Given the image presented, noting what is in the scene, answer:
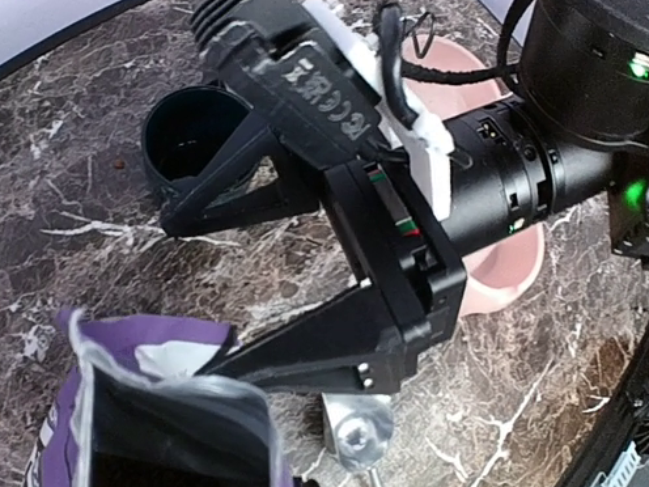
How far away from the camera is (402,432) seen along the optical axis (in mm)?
379

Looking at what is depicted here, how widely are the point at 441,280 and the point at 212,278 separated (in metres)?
0.261

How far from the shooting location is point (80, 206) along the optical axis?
1.114 ft

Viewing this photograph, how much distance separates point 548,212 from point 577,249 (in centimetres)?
40.8

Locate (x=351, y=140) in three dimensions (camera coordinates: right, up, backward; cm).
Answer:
(0.7, 2.7, -11.8)

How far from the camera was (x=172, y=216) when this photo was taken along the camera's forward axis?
0.639 ft

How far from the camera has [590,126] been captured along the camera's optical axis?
135 millimetres

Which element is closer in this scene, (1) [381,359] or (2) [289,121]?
(2) [289,121]

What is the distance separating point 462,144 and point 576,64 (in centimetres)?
5.5

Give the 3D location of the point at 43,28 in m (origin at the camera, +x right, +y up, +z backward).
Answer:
(-0.283, 0.227, -0.363)

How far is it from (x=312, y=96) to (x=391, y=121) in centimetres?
2.6

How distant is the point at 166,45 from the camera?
405 mm

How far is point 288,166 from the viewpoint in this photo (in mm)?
201

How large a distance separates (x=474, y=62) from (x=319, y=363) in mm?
441

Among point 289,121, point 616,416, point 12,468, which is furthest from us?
point 616,416

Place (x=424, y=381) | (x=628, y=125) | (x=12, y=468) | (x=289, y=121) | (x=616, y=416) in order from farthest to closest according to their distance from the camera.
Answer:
(x=616, y=416) → (x=424, y=381) → (x=12, y=468) → (x=628, y=125) → (x=289, y=121)

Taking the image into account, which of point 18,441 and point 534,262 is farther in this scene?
point 534,262

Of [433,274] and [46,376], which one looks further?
[46,376]

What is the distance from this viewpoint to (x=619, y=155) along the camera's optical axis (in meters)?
0.169

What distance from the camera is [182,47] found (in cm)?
41.0

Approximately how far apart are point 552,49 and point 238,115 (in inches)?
9.86

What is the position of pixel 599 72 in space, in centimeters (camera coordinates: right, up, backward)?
(8.5, 5.2, -11.4)

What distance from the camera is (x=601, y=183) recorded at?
0.173 metres
